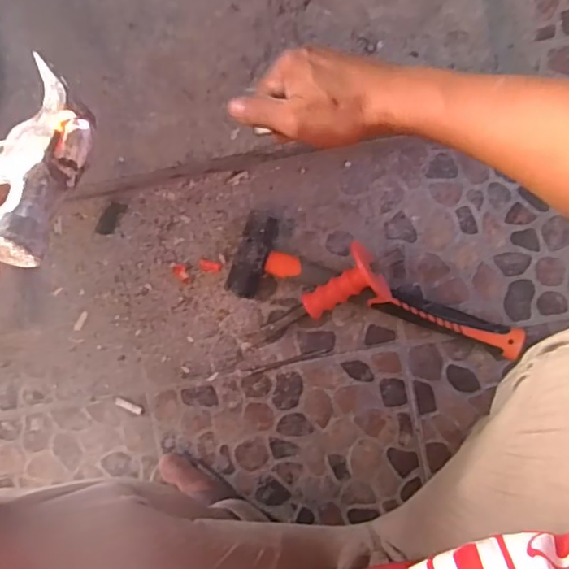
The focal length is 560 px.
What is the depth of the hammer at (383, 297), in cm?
68.8
